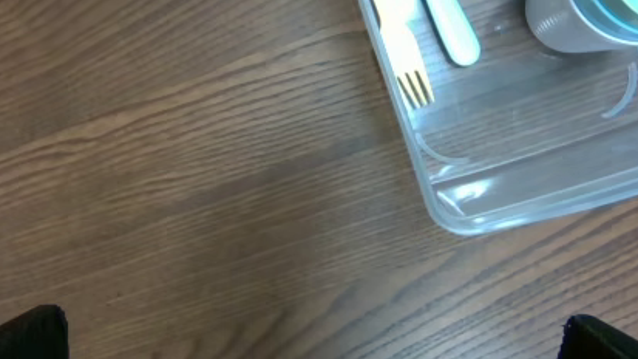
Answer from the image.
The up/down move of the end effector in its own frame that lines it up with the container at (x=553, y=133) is 2.3 in down.
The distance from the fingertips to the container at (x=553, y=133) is 10.9 in.
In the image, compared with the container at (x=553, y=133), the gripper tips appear lower.
